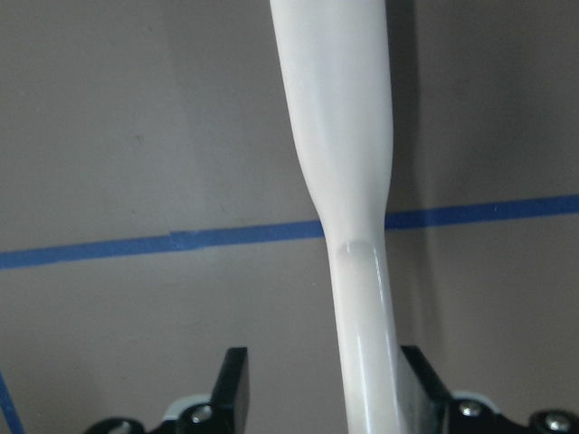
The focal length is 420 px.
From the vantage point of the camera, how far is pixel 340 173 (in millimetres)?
158

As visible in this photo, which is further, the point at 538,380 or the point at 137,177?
the point at 538,380

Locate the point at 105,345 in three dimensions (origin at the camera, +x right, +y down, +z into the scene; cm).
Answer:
(-11.8, 8.2, 26.0)

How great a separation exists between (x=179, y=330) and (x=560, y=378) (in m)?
0.230

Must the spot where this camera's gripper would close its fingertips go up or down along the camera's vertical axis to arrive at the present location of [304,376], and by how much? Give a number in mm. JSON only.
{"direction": "down", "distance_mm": 40}

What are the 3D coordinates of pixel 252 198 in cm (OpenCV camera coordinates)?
(-2.3, -0.8, 22.4)

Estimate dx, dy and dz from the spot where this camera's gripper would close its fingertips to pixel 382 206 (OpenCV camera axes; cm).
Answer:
(2.5, -6.3, 1.1)

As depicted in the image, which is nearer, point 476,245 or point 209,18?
point 209,18

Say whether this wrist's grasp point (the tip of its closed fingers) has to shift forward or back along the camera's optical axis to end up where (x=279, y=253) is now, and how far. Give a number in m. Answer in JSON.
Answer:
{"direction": "forward", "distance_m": 0.074}

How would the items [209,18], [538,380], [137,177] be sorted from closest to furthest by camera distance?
[209,18] < [137,177] < [538,380]

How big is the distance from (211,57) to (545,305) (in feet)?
0.731

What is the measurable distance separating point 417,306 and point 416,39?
0.141 meters

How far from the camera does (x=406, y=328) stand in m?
0.243

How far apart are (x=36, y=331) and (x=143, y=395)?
7.8 cm

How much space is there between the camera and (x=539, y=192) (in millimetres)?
214

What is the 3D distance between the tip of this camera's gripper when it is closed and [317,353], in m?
0.096

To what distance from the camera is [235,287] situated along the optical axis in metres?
0.241

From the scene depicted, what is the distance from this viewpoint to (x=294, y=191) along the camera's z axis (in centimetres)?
22.2

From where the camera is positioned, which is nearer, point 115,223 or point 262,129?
point 262,129

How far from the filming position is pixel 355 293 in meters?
0.169

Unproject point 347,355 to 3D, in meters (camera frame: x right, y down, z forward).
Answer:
(0.022, 0.059, 0.174)

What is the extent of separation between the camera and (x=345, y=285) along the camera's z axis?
6.68 inches

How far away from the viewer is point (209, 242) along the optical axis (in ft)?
0.768

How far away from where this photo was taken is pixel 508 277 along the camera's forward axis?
23.0 centimetres

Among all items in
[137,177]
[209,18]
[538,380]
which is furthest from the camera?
[538,380]

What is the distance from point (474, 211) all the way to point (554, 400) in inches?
5.32

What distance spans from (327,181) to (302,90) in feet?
0.114
